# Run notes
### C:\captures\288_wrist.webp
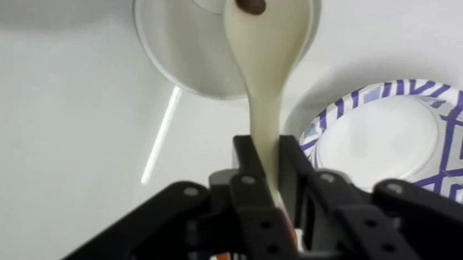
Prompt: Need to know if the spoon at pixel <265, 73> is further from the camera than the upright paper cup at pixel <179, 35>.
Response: no

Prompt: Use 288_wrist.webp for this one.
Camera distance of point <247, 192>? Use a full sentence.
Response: From where the picture was taken, point <247, 192> is about 12.3 centimetres away.

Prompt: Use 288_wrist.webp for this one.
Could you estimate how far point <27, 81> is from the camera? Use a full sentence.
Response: Looking through the camera, point <27, 81> is about 32.5 centimetres away.

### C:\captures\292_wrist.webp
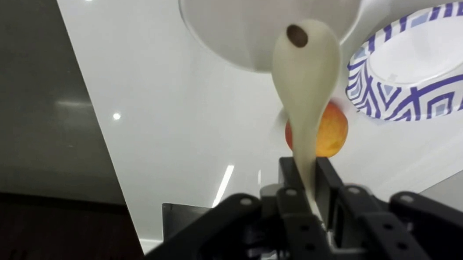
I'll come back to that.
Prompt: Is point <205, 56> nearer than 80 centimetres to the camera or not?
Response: yes

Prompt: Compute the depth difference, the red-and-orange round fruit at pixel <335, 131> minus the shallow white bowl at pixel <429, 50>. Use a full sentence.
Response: The red-and-orange round fruit at pixel <335, 131> is farther from the camera than the shallow white bowl at pixel <429, 50> by 5.4 centimetres.

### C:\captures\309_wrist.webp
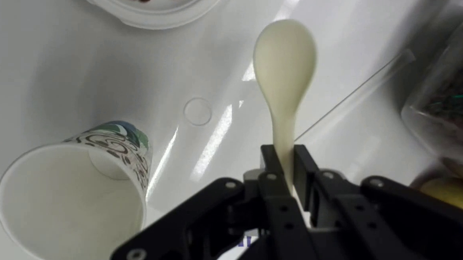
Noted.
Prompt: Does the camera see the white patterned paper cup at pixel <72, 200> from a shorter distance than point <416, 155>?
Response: yes

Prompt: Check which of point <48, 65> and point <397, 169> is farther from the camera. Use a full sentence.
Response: In terms of distance to the camera, between point <48, 65> and point <397, 169> the larger belongs to point <397, 169>.

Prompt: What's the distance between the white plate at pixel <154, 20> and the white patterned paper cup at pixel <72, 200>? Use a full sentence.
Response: The distance separating the white plate at pixel <154, 20> and the white patterned paper cup at pixel <72, 200> is roughly 16.7 centimetres.

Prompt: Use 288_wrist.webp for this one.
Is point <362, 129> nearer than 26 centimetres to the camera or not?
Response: no

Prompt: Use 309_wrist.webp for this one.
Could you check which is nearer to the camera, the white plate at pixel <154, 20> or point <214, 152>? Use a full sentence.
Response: Of point <214, 152> and the white plate at pixel <154, 20>, the one nearer the lens is the white plate at pixel <154, 20>.

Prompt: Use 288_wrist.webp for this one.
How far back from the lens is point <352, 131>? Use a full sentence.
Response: From where the picture was taken, point <352, 131> is about 36.0 centimetres away.

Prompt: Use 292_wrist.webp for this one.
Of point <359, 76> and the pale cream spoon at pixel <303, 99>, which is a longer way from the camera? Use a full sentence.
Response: Given point <359, 76> and the pale cream spoon at pixel <303, 99>, the farther one from the lens is point <359, 76>.

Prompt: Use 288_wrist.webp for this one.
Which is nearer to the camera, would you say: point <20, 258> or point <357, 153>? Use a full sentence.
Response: Of point <20, 258> and point <357, 153>, the shallower in depth is point <357, 153>.

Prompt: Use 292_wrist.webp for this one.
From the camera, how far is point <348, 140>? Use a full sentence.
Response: Measured from the camera, point <348, 140> is 48.7 centimetres away.

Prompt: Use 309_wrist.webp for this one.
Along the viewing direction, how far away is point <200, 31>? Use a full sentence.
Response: Looking through the camera, point <200, 31> is about 26.5 centimetres away.

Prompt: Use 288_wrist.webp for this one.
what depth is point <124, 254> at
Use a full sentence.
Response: The distance between the lens and point <124, 254> is 9.3 centimetres.

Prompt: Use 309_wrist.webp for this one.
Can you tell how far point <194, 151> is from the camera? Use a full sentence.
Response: As far as I can tell, point <194, 151> is 29.9 centimetres from the camera.

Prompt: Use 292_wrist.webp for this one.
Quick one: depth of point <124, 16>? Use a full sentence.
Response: From where the picture was taken, point <124, 16> is about 31.3 centimetres away.

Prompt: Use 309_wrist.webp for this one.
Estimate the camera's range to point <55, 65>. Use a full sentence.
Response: Seen from the camera, point <55, 65> lies at a depth of 26.2 centimetres.

